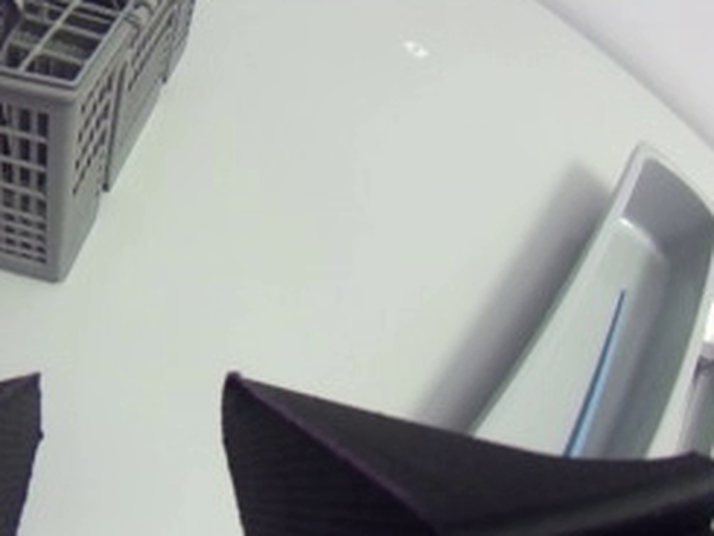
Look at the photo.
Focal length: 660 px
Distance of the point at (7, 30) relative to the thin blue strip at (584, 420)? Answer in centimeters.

33.4 cm

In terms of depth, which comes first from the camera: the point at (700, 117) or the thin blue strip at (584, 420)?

the thin blue strip at (584, 420)

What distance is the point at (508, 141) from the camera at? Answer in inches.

19.1 in

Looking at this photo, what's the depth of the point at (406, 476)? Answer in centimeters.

7.7 cm

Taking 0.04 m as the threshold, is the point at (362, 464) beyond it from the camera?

yes

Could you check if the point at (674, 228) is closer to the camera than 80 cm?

yes

